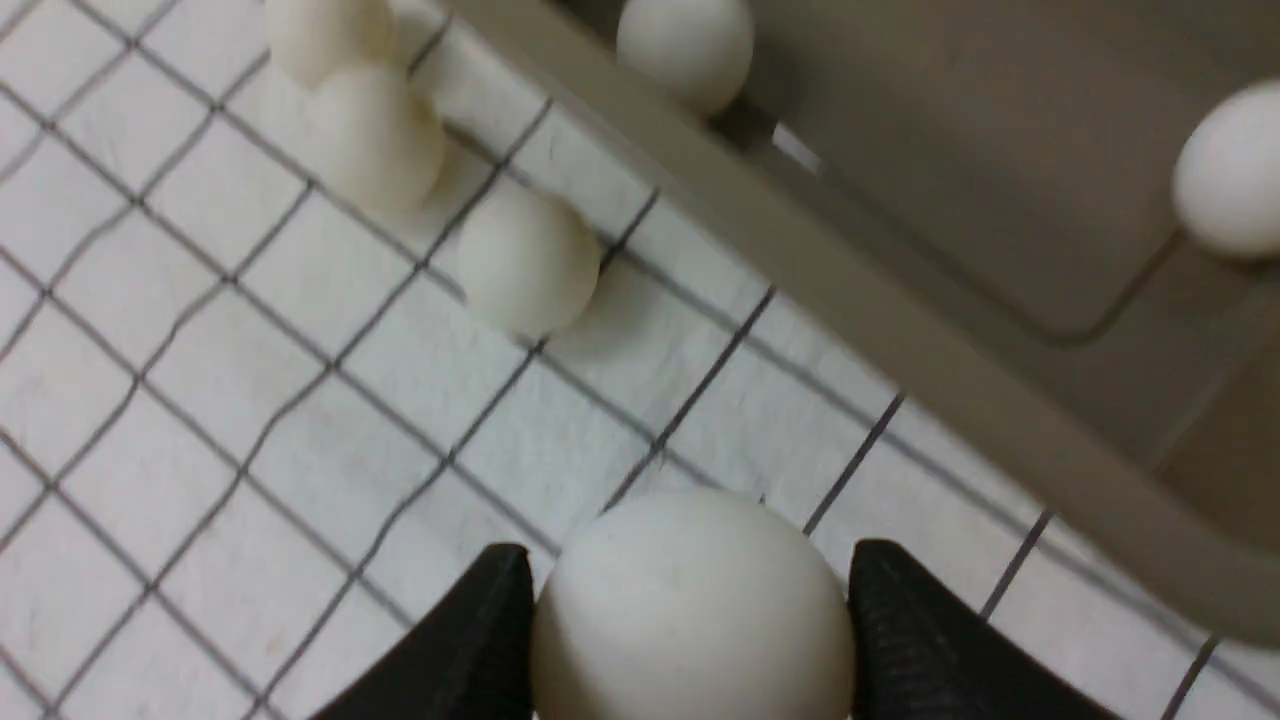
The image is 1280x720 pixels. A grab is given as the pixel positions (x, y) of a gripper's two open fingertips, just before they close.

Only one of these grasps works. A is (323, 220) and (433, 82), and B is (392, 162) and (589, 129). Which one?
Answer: A

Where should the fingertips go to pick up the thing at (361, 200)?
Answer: [[305, 215], [470, 99]]

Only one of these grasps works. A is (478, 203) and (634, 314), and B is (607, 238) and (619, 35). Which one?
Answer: A

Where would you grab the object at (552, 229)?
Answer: [[447, 336], [629, 228]]

